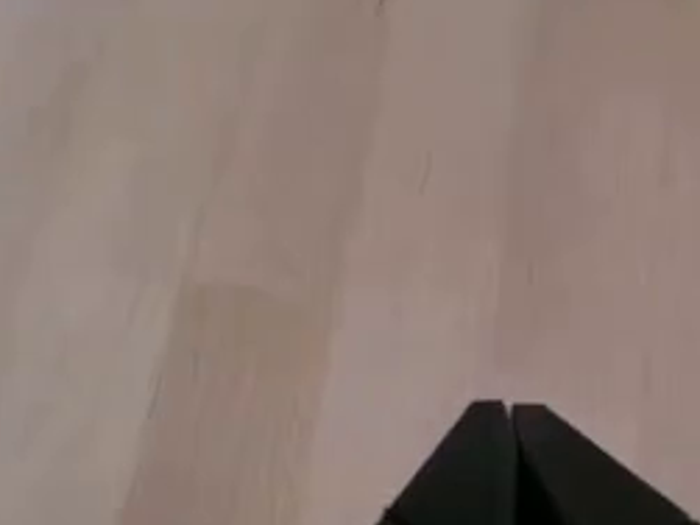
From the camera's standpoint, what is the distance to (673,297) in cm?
27.4

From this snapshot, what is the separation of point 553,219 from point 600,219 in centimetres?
1.5

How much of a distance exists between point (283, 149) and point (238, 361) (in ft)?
0.232

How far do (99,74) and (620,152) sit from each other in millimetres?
172

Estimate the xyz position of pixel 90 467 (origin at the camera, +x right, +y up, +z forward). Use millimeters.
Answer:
(-71, -57, 256)

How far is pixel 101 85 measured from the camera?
30.3 centimetres

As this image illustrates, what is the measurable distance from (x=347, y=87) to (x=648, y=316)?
0.401 ft

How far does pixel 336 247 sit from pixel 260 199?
2.8 centimetres

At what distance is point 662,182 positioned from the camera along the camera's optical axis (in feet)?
0.947

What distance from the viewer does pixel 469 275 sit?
0.277 meters

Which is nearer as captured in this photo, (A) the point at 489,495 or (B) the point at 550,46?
(A) the point at 489,495

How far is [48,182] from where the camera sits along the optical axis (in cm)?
28.9

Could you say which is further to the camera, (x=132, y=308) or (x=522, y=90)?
(x=522, y=90)

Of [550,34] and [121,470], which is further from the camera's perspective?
[550,34]

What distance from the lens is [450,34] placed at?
31.0 cm

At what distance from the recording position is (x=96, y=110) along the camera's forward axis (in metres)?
0.299

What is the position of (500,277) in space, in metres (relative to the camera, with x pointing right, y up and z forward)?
(0.047, -0.005, 0.277)

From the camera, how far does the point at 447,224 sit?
11.15 inches

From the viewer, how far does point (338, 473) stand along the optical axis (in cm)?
25.5

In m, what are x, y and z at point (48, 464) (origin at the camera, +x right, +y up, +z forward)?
(-0.083, -0.056, 0.257)

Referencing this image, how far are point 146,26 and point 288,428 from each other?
0.144 meters

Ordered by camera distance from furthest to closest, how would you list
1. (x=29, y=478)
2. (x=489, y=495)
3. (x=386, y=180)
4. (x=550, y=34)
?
(x=550, y=34)
(x=386, y=180)
(x=29, y=478)
(x=489, y=495)

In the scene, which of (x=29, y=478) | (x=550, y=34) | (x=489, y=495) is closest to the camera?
(x=489, y=495)
